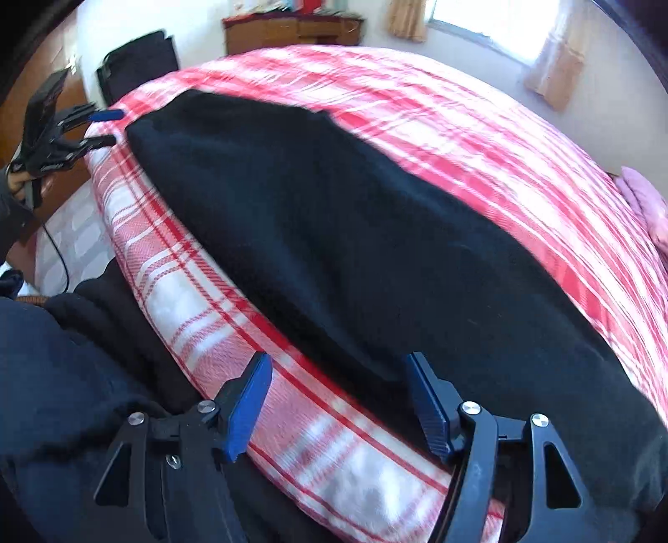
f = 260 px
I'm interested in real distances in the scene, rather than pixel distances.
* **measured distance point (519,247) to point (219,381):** 226 millimetres
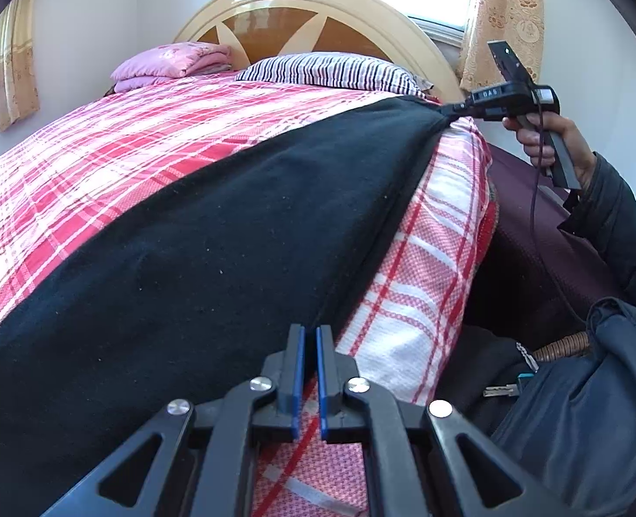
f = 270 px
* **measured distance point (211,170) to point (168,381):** 162 millimetres
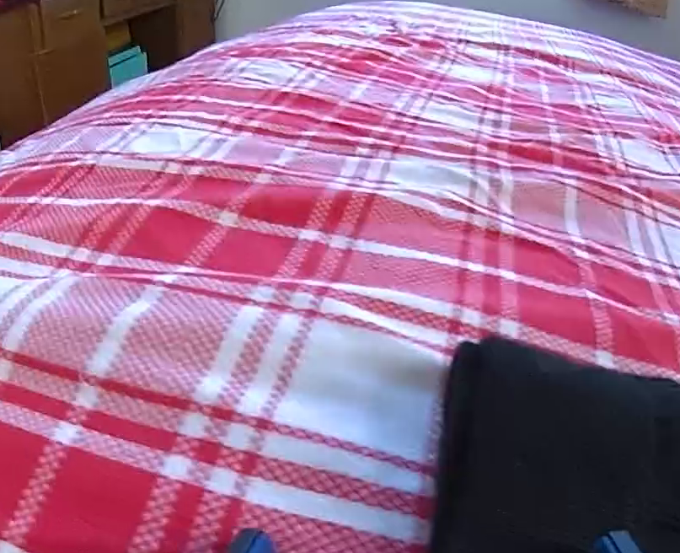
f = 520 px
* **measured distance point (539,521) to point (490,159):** 255 millimetres
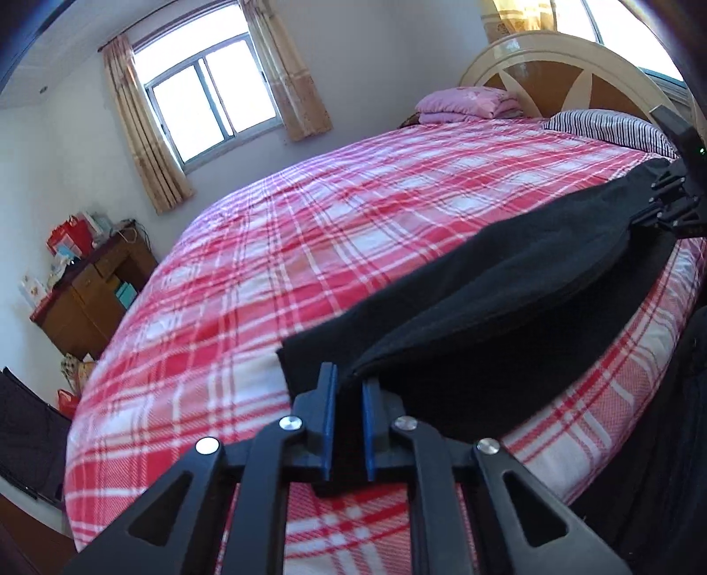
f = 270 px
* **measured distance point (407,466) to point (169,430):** 211 millimetres
